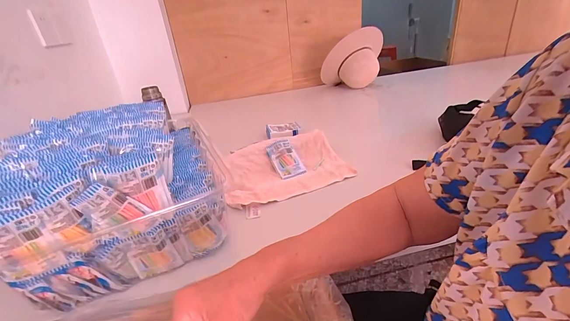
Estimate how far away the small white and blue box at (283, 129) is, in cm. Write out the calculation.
Edges: (265, 131), (300, 128)
Physical size ≈ 11.4 cm
Size in pixels = √((300 − 265)² + (131 − 128)²) = 35 px
Focal length ≈ 290 px
Depth = focal length × physical size ÷ size in pixels = 290 × 11.4 ÷ 35 = 94.5 cm
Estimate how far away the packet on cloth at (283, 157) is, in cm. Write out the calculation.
Edges: (274, 142), (295, 176)
Physical size ≈ 10.1 cm
Size in pixels = √((295 − 274)² + (176 − 142)²) = 40 px
Depth = focal length × physical size ÷ size in pixels = 290 × 10.1 ÷ 40 = 73.2 cm
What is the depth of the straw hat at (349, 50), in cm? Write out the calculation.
Edges: (321, 67), (379, 67)
Physical size ≈ 27.5 cm
Size in pixels = 379 − 321 = 58 px
Depth = focal length × physical size ÷ size in pixels = 290 × 27.5 ÷ 58 = 137.5 cm
